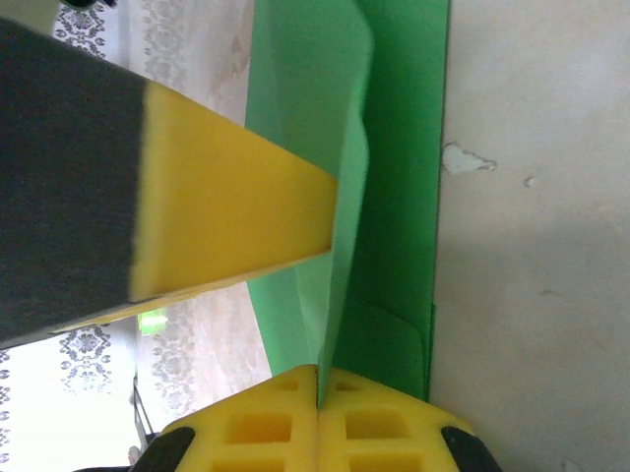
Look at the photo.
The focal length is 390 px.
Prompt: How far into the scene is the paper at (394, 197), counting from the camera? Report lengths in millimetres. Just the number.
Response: 86

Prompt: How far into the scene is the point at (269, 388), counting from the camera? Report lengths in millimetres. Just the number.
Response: 77

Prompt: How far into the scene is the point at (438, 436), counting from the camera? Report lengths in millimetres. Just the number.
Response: 61

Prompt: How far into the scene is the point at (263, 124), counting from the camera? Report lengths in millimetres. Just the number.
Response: 137

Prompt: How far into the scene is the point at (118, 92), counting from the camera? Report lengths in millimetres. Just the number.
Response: 61

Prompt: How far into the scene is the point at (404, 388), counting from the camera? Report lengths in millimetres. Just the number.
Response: 83

